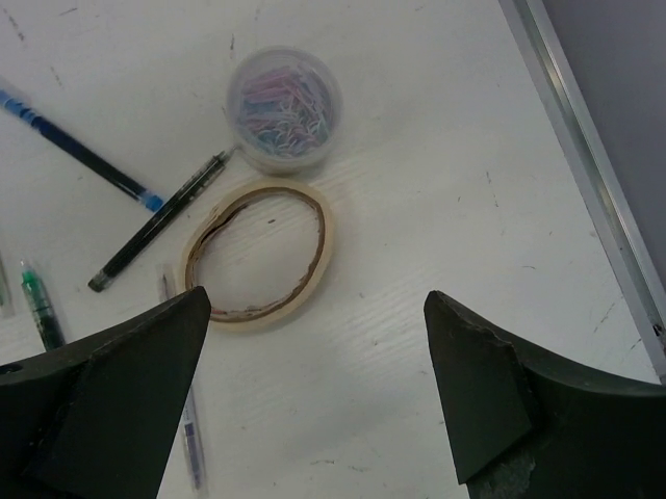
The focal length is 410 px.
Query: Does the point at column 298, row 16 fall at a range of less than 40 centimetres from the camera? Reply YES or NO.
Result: YES
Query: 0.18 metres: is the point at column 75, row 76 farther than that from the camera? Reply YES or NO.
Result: YES
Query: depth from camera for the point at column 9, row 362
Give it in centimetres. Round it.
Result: Estimated at 25 centimetres.
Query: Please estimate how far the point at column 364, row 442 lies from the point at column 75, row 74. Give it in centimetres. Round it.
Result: That's roughly 29 centimetres.
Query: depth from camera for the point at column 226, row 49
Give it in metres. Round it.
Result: The depth is 0.25 metres.
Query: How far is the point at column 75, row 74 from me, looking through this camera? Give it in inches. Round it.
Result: I'd say 10 inches.
